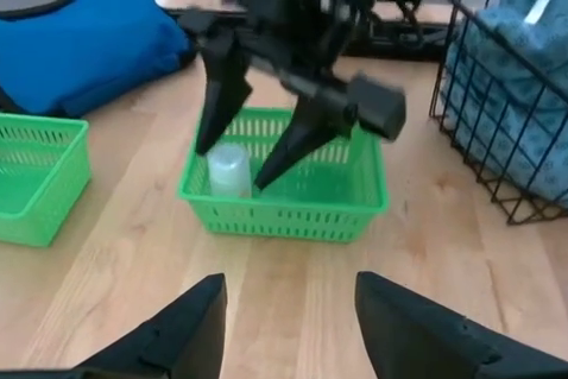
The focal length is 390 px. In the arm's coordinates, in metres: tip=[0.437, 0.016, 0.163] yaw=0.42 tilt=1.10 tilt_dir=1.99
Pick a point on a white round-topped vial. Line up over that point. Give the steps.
White round-topped vial: at (228, 170)
Where the gripper would land: below the picture
Offset right in the picture ≈ -0.032 m
Offset up in the picture ≈ 0.166 m
Picture right, in the arm's axes = (cos(yaw), sin(yaw)) = (cos(0.42), sin(0.42)) = (0.913, 0.408)
Picture up, in the arm's axes = (-sin(yaw), cos(yaw)) = (-0.408, 0.913)
Move = offset right × picture right + offset up × picture up = -0.032 × (0.913, 0.408) + 0.166 × (-0.408, 0.913) = (-0.097, 0.139) m
Goal = tip + move = (0.437, 0.016) + (-0.097, 0.139) = (0.340, 0.155) m
Length of the move = √((-0.097)² + 0.139²) = 0.169 m
Lined up before the move (within 0.02 m)? 0.169 ≥ 0.02, so no
